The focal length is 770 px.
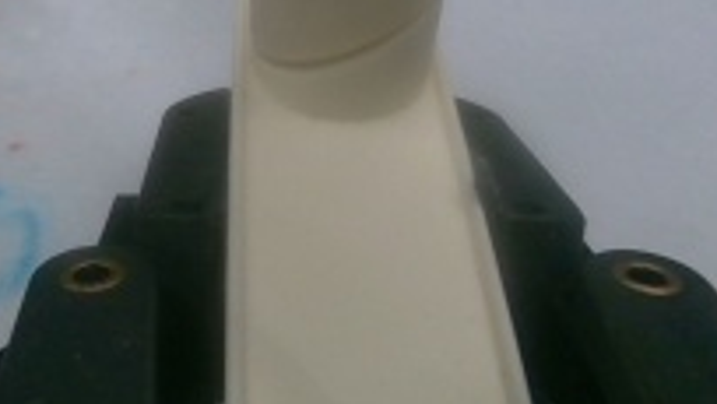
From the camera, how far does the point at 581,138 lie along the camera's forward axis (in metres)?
0.22

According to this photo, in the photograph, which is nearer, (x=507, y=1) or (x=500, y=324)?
(x=500, y=324)

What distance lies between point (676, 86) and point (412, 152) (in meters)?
0.17

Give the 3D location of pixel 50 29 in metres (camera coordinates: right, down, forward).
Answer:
(-0.098, -0.055, 0.230)

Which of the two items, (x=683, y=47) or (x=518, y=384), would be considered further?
(x=683, y=47)

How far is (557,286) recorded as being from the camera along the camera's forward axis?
0.08 m

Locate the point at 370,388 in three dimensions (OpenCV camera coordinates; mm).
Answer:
(1, 17, 74)

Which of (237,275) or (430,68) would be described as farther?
(430,68)

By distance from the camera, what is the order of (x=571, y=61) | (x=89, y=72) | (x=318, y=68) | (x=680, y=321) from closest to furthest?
1. (x=680, y=321)
2. (x=318, y=68)
3. (x=89, y=72)
4. (x=571, y=61)

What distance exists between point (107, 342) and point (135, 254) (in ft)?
0.04

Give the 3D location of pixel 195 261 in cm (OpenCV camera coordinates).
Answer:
(-1.7, 0.6, 7.9)

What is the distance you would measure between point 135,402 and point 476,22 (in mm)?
216

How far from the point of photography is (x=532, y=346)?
0.08 metres

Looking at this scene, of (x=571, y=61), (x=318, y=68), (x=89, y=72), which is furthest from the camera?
(x=571, y=61)

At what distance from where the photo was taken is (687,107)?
0.23 metres

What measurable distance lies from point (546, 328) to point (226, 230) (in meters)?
0.04

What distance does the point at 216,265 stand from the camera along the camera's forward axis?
0.08 meters

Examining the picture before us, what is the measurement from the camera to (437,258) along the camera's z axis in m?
0.08

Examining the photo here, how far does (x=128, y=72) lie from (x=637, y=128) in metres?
0.15

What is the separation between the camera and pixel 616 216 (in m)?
0.20

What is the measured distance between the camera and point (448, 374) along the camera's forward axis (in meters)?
0.08

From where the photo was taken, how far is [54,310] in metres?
0.07

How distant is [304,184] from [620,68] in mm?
181
